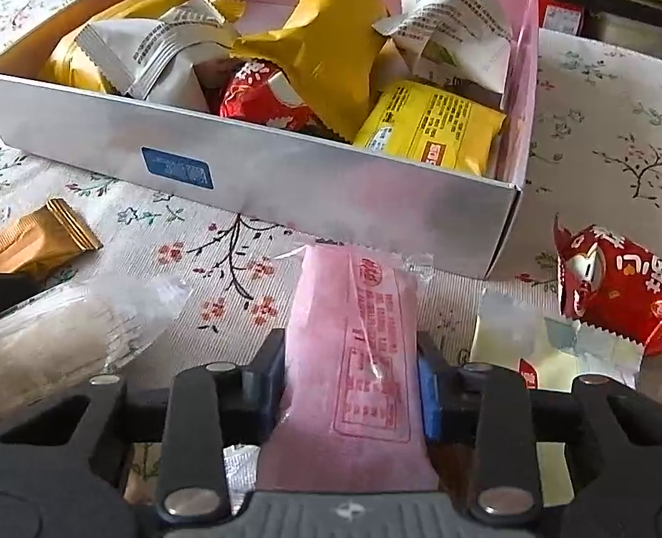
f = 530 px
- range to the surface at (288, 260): 8 inches.
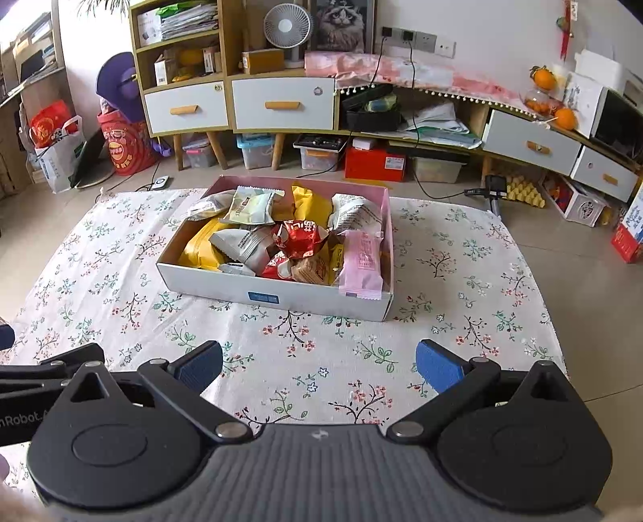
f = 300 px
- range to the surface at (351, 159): 42 inches.
